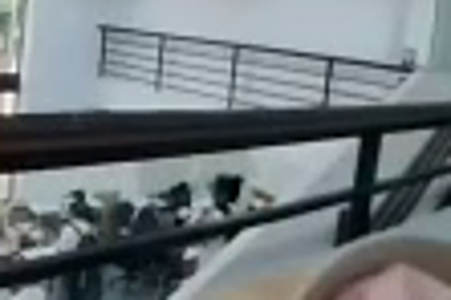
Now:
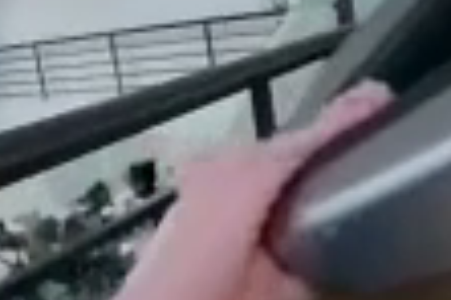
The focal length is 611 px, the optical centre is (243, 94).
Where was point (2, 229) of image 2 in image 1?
[81, 199]
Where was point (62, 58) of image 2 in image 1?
[185, 56]
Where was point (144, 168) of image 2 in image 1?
[230, 181]
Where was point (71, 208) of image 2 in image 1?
[150, 200]
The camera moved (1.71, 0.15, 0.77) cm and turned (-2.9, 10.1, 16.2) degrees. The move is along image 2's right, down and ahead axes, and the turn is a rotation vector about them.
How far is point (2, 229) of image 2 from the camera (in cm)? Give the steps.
Same point in image 1: (81, 199)
Lens distortion: too large to triangulate
Depth: about 756.0 cm
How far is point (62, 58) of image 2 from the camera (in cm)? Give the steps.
Same point in image 1: (185, 56)
Lens distortion: small
With the camera's turn undone = (185, 56) rotated by (2.9, -10.1, -16.2) degrees = (61, 57)
Parallax in x = 61 - 62 = -1 px, too small to triangulate
Depth: about 758.4 cm
